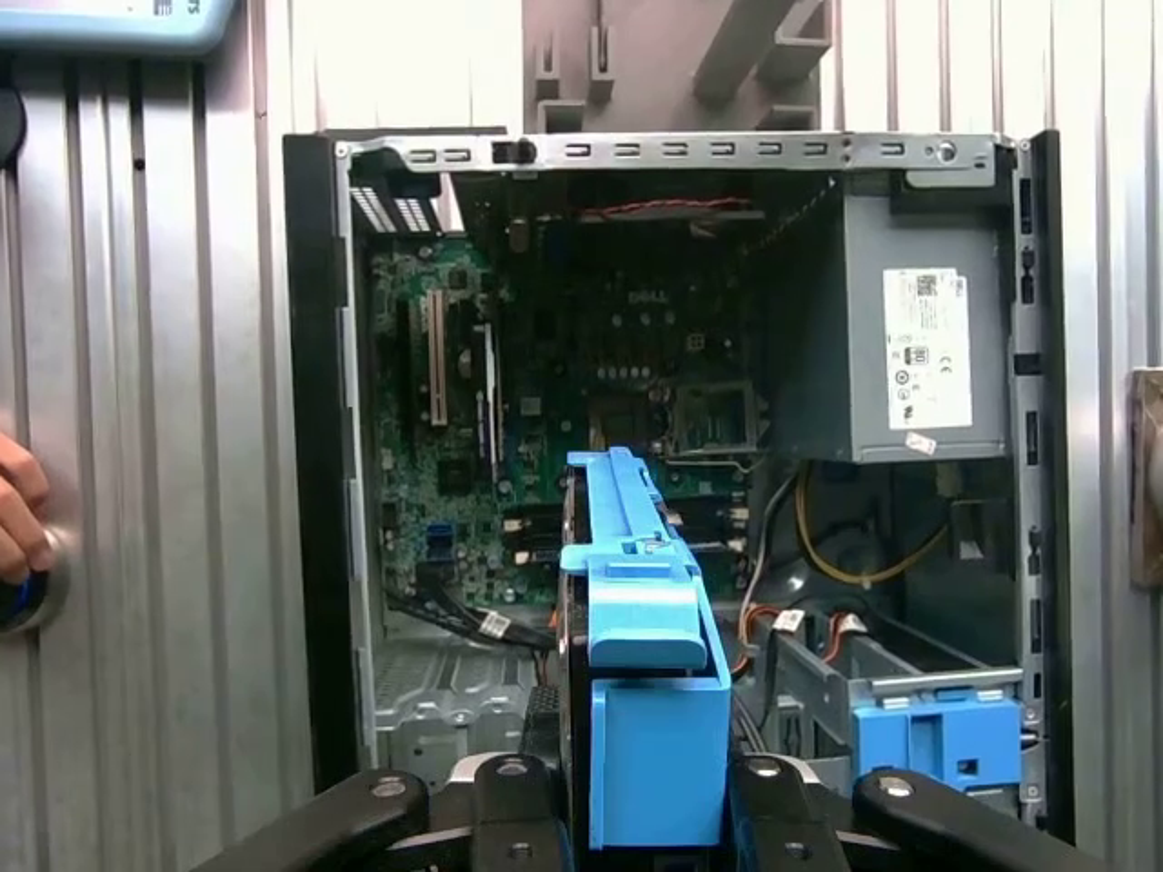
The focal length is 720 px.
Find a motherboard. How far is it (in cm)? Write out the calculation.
Location: (535, 344)
Edges: (377, 426), (762, 413)
Size in pixels = √((762 - 377)² + (426 - 413)²) = 385 px
Actual size ≈ 24.8 cm
Depth = focal length × actual size / size in pixels = 720 × 24.8 / 385 = 46.4 cm
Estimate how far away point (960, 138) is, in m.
0.337
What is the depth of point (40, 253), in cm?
46.8
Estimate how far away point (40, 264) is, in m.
0.469
